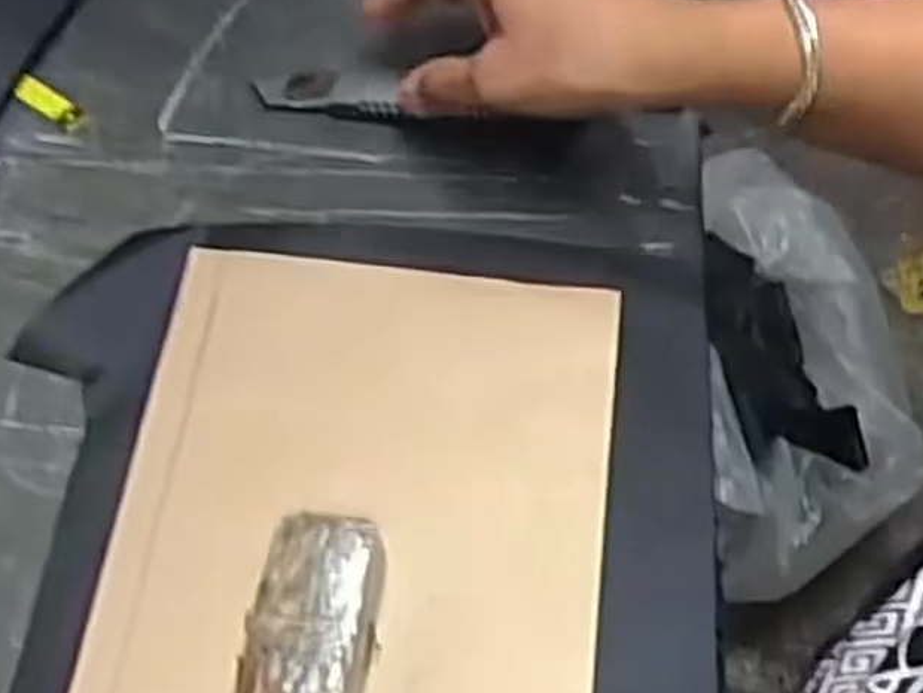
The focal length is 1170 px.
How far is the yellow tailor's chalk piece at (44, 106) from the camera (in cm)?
56.2
